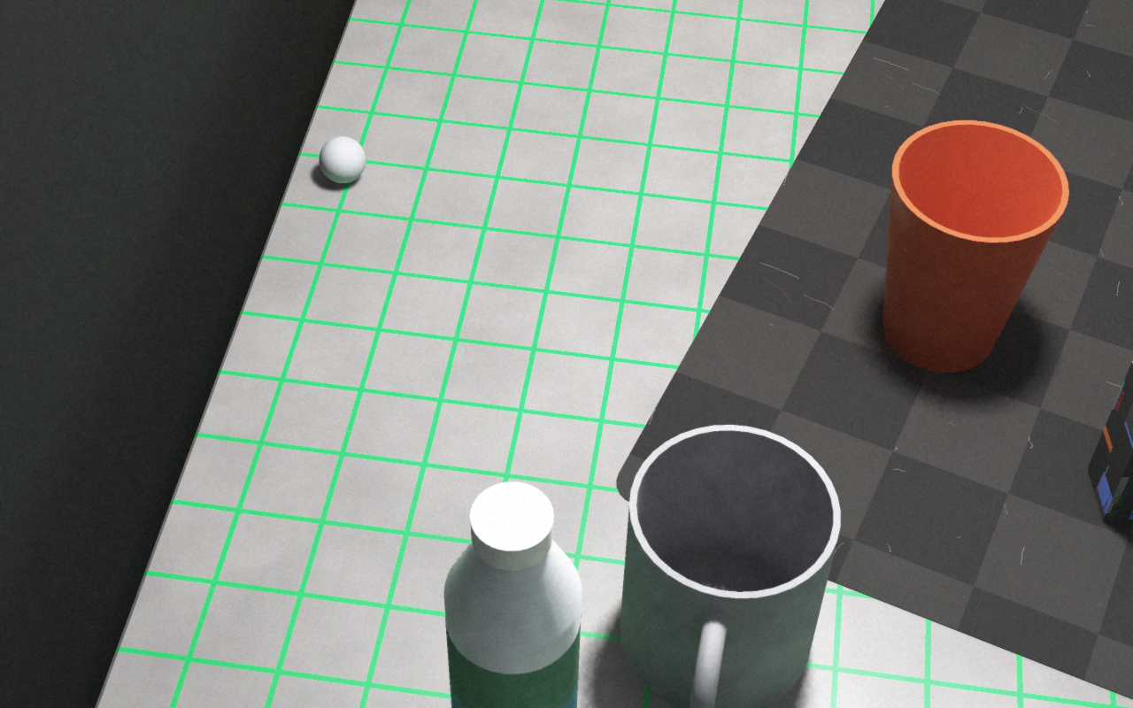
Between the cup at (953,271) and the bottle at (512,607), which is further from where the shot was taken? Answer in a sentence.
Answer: The cup lies farther out.
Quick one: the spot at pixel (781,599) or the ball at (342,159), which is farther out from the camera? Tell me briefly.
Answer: The ball at (342,159), by depth.
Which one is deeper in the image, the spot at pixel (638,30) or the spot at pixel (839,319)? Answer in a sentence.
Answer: The spot at pixel (638,30) is further.
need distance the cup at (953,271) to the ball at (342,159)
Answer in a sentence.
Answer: It comes to 0.341m.
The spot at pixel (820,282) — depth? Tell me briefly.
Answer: Approximately 0.922m.
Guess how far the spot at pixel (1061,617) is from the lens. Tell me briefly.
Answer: Roughly 0.789m.
